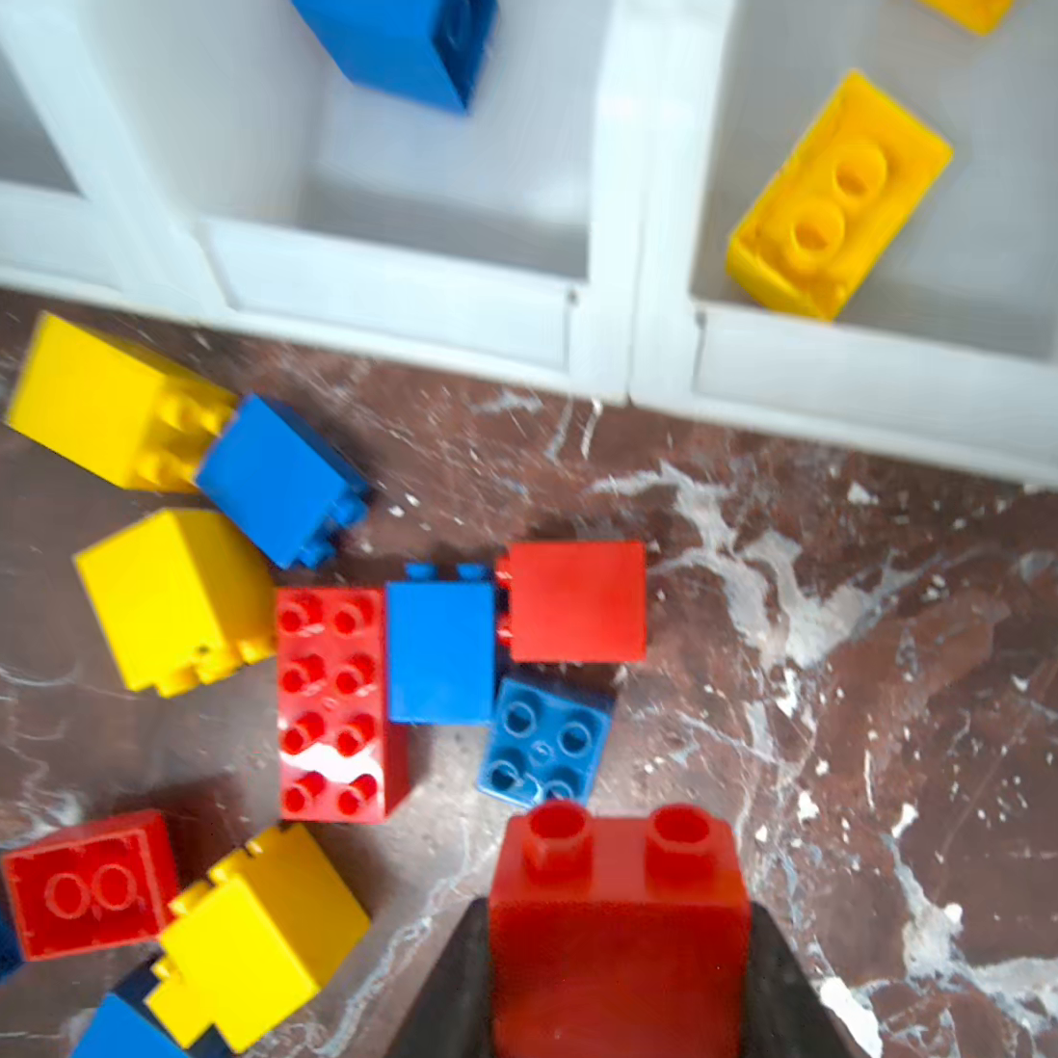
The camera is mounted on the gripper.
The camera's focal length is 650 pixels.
If the picture were flipped upside down, would the small square blue plastic brick at (280, 483) be below the red lego at (94, 884)?
yes
Would shifting the small square blue plastic brick at (280, 483) a little to the left in the picture bring it closer to the red lego at (94, 884) there?
yes
The arm sets a ruler down so it separates the small square blue plastic brick at (280, 483) from the red lego at (94, 884). Which side of the ruler is the red lego at (94, 884) on in the image, left or right?
left
